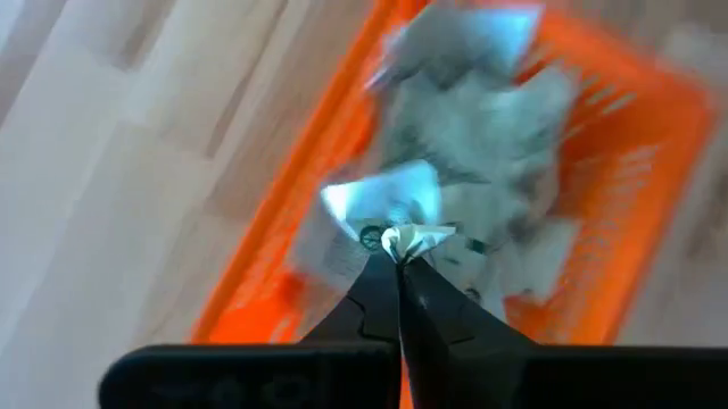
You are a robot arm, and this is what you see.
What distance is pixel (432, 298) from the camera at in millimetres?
76
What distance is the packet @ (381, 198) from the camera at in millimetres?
117
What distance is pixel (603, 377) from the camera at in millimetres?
36
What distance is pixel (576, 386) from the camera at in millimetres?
36
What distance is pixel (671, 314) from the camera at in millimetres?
173
